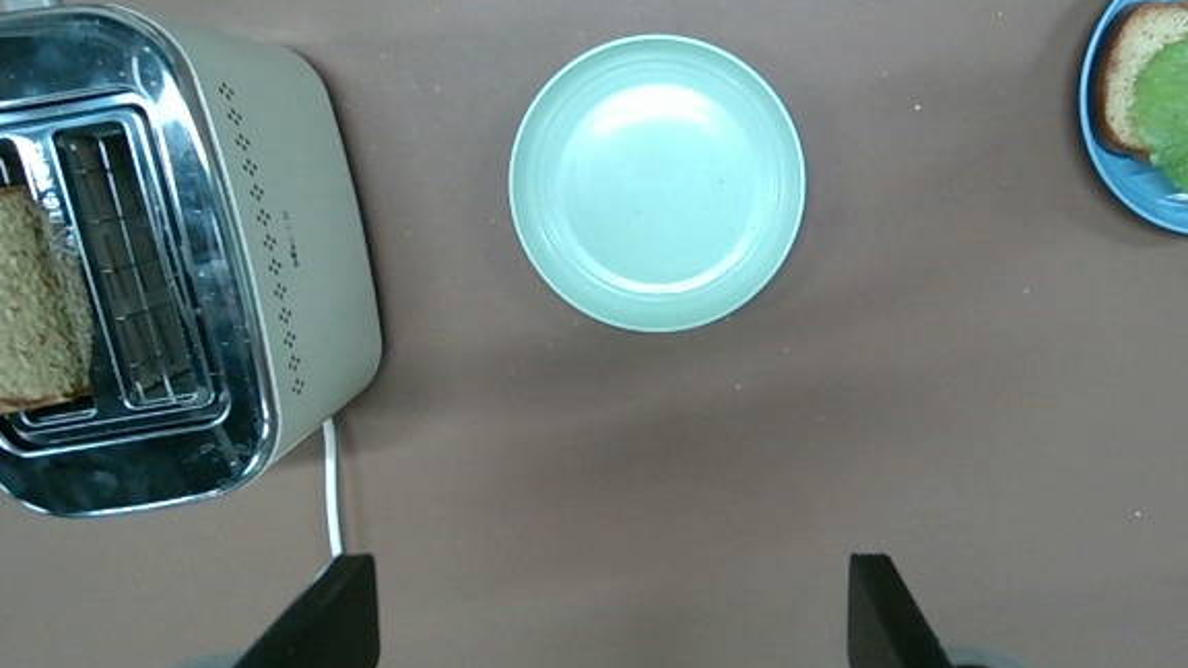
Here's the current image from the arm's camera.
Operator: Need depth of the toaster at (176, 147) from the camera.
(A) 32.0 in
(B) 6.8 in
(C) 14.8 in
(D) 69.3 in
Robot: C
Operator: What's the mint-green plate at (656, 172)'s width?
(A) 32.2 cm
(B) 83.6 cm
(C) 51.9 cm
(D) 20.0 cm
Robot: D
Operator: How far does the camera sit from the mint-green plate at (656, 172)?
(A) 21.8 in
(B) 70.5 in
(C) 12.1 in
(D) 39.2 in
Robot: A
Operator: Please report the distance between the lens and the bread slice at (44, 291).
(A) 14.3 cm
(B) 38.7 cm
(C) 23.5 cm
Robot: B
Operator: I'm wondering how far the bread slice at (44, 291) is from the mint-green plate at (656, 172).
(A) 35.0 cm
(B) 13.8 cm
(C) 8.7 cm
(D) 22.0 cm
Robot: A
